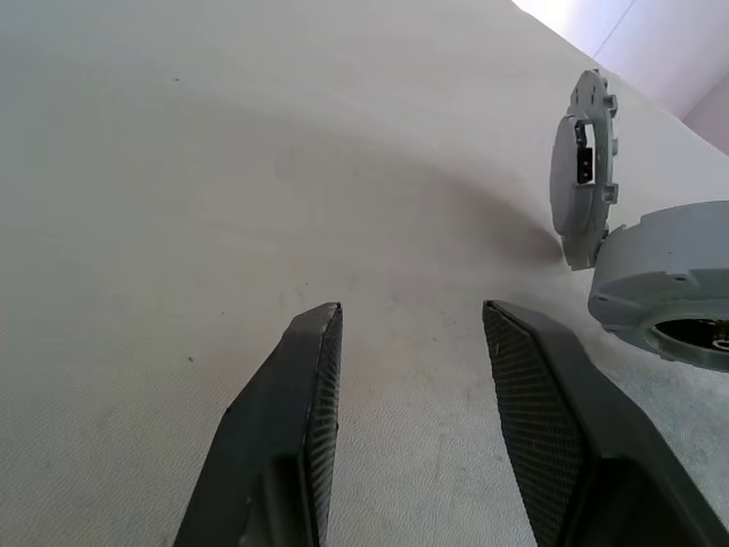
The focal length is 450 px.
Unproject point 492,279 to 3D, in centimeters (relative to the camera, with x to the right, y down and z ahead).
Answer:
(6.3, 0.2, 22.2)

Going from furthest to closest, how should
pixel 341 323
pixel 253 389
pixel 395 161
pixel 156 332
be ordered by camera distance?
1. pixel 395 161
2. pixel 156 332
3. pixel 341 323
4. pixel 253 389

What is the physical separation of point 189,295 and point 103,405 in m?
0.04

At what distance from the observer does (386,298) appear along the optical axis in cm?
18.8

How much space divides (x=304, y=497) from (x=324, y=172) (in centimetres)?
18.7

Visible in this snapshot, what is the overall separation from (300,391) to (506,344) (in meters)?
0.04

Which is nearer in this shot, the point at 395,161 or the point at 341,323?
the point at 341,323

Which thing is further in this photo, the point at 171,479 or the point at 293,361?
the point at 171,479

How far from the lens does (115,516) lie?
10.9 cm

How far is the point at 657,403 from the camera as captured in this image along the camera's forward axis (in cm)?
21.2

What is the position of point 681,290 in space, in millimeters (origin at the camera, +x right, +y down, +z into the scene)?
(111, 5, 155)

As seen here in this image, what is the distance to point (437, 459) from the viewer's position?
147 mm

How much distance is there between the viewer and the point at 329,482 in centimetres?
7.7

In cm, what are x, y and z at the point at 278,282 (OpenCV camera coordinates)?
(-3.3, 0.2, 17.3)

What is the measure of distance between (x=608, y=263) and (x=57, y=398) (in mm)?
196

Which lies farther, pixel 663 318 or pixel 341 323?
pixel 663 318

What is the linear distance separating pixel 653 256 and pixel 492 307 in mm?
99

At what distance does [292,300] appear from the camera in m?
0.17

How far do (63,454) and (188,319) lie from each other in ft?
0.17

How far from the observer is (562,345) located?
0.07 m

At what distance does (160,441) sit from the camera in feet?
0.40

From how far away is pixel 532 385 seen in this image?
0.07 m

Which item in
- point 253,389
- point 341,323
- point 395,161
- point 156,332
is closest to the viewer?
point 253,389
